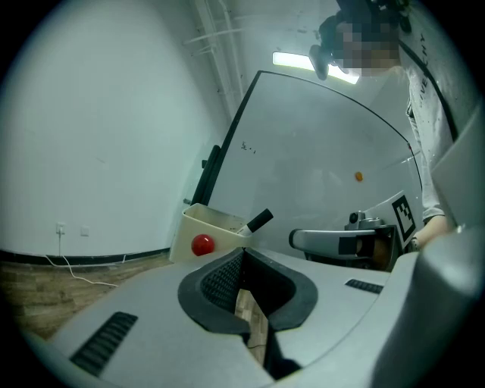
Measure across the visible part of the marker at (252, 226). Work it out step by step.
Actual size ≈ 5.4 cm
Edges: (241, 235), (270, 212)
Size in the image = sqrt((270 - 241)^2 + (235 - 212)^2) = 37 px
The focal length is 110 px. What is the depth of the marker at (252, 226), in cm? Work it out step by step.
Distance from the camera = focal length * actual size / size in the image = 110 * 5.4 / 37 = 16.1 cm
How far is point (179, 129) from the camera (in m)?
1.484
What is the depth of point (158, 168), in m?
1.351
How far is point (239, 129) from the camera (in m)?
0.330
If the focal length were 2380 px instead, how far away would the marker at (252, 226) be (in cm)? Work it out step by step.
Distance from the camera = focal length * actual size / size in the image = 2380 * 5.4 / 37 = 347.4 cm
